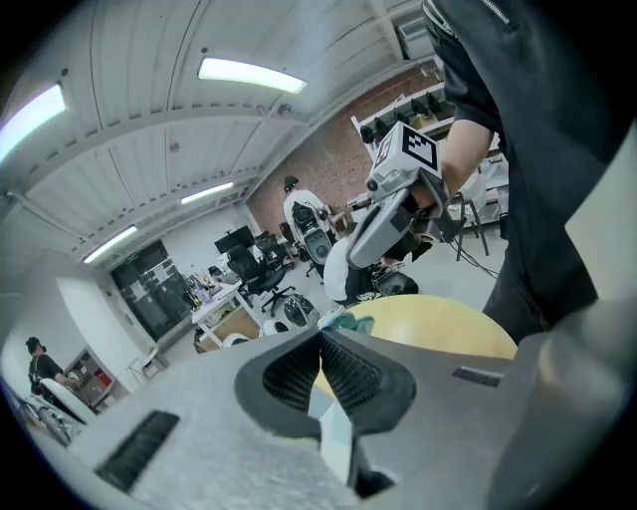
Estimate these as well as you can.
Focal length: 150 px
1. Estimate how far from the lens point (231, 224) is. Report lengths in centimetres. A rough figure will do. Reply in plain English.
The distance between the lens and point (231, 224) is 471cm.
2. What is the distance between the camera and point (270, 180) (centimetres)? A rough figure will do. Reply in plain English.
From the lens, point (270, 180) is about 406cm away.
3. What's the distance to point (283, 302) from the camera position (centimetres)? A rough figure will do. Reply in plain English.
Measured from the camera, point (283, 302) is 248cm away.
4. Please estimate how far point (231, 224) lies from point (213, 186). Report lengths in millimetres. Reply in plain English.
As the crow flies, point (231, 224) to point (213, 186) is 2067mm.
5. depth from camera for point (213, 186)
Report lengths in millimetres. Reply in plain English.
Point (213, 186) lies at roughly 2815mm from the camera.
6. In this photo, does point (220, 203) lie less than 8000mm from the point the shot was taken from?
yes
